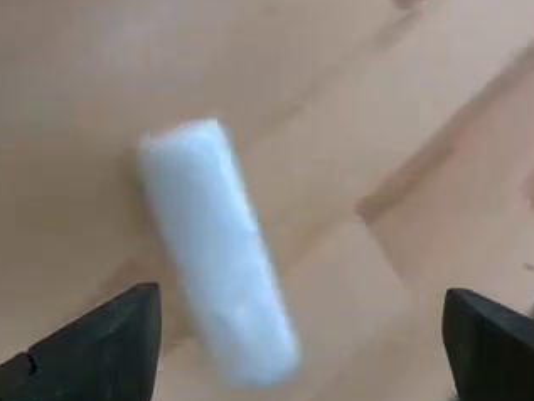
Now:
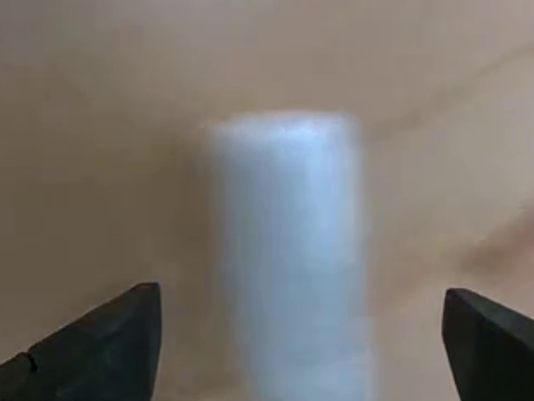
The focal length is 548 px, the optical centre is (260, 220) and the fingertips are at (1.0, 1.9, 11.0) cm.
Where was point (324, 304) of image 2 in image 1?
[252, 260]
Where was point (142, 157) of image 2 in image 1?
[96, 172]
